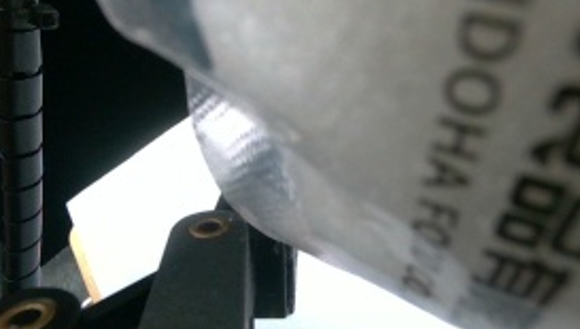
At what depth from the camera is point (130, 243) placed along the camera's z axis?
13.50 inches

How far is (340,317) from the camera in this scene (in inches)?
9.61

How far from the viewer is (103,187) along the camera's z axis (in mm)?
397

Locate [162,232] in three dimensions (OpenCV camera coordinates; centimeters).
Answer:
(-8.9, 4.7, 33.7)

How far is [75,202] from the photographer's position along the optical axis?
1.322ft

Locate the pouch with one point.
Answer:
[468,68]

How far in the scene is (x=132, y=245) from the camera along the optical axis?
1.119 feet

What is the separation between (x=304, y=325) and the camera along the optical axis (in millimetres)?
249

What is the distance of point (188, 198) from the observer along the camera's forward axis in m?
0.349

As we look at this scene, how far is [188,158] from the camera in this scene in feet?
1.244
